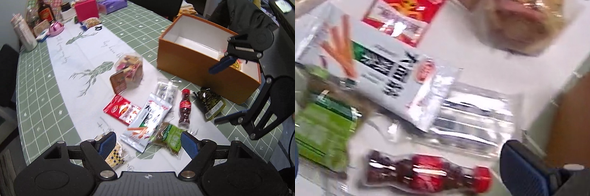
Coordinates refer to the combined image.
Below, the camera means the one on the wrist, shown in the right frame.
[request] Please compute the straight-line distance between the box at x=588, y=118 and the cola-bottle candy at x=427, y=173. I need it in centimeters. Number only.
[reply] 13.1
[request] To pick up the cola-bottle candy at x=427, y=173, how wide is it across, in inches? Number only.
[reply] 1.2
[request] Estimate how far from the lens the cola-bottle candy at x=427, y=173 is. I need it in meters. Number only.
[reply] 0.280
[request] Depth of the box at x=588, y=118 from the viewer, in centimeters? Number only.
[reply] 27.3
